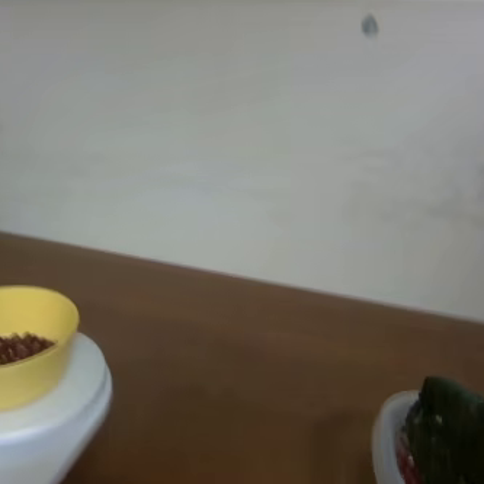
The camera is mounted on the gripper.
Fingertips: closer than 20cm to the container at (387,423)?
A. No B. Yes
A.
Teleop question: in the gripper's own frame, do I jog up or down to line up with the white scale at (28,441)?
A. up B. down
B.
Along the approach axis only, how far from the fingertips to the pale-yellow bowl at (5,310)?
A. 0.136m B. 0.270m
B.
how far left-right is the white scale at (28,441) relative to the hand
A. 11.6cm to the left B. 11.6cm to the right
A.
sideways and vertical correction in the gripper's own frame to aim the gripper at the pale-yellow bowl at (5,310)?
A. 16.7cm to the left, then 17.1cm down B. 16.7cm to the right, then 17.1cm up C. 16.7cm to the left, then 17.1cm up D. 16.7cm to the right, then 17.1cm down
A.
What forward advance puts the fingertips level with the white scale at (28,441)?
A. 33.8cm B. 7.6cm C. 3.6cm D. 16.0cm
D.
